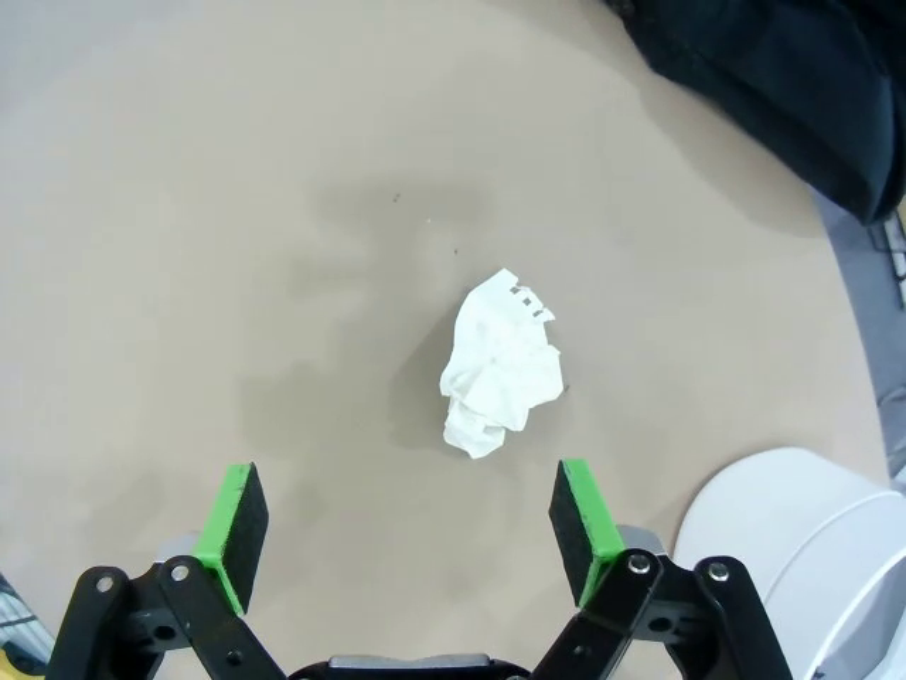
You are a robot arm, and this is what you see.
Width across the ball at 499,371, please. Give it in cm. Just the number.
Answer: 6
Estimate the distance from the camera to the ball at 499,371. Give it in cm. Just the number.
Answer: 23
